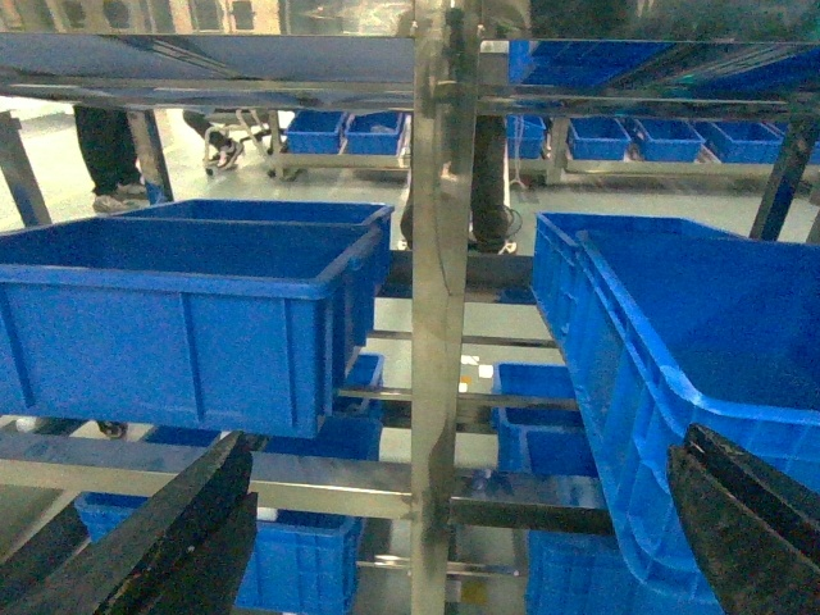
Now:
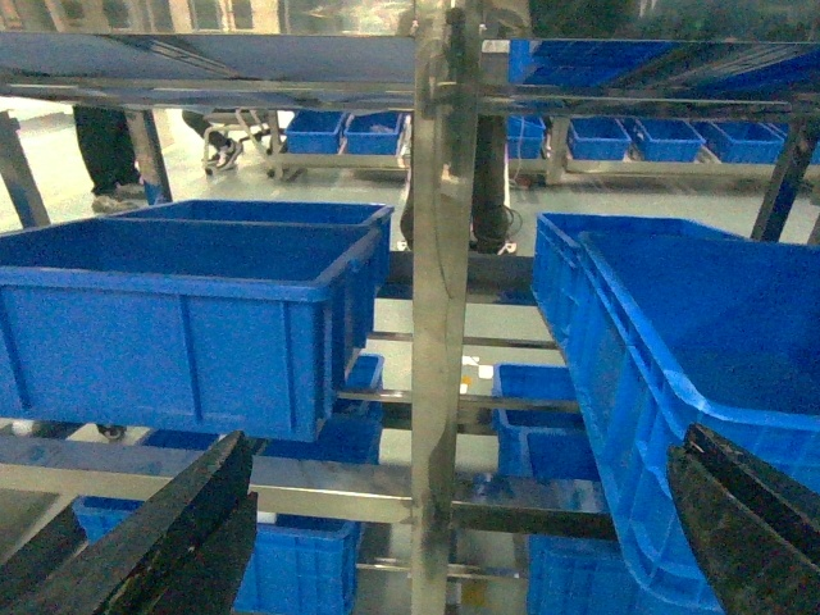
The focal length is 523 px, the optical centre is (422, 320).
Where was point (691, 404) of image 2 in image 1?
[687, 399]
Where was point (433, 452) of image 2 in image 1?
[433, 449]
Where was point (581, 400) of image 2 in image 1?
[579, 397]
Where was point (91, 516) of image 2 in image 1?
[93, 513]
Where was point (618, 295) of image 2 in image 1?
[616, 293]
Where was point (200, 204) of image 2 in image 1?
[201, 203]
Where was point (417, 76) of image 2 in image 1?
[416, 76]
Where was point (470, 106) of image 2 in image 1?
[469, 106]
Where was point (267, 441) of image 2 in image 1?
[267, 438]
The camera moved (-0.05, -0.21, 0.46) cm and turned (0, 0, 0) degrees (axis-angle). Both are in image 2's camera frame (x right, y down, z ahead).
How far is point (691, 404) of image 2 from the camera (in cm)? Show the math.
Same point in image 1: (687, 399)
Lens distortion: small
Without the rotation = (687, 399) rotated by (0, 0, 0) degrees = (687, 399)
Disparity in y = 399 - 404 = -5 px, too small to triangulate
Depth by eye ~ 31.2 cm
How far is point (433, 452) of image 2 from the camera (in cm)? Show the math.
Same point in image 1: (433, 449)
Lens distortion: small
Without the rotation = (433, 449) rotated by (0, 0, 0) degrees = (433, 449)
Disparity in y = 449 - 452 = -3 px, too small to triangulate
Depth by eye ~ 45.1 cm
